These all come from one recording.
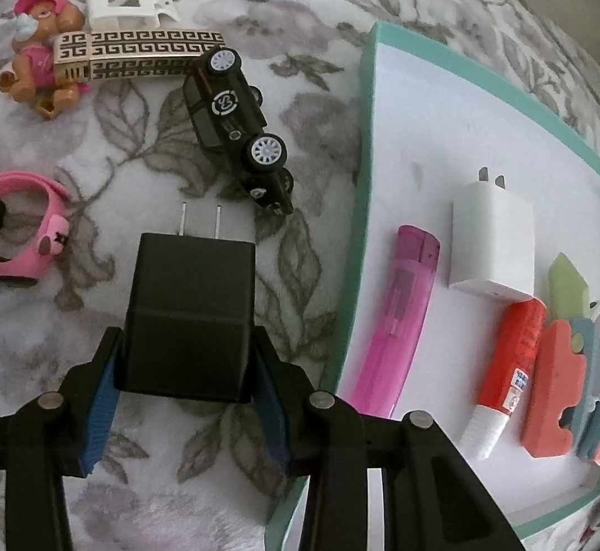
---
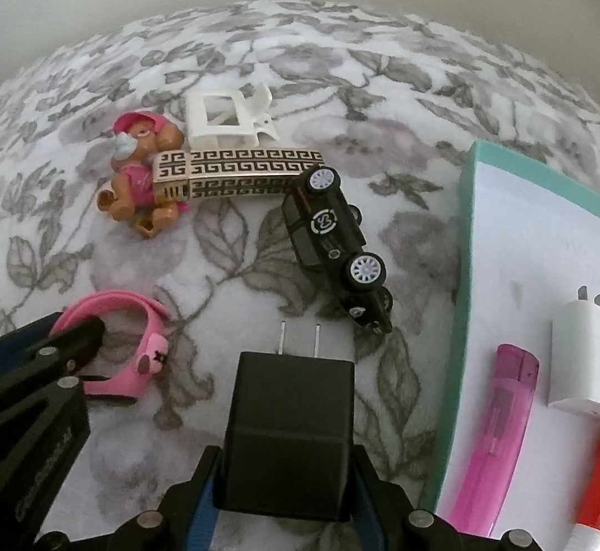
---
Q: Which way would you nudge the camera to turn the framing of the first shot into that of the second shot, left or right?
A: Left
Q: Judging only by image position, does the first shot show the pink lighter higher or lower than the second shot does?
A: Higher
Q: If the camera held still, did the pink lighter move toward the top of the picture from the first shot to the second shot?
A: No
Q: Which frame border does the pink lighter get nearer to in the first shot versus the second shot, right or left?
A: Left
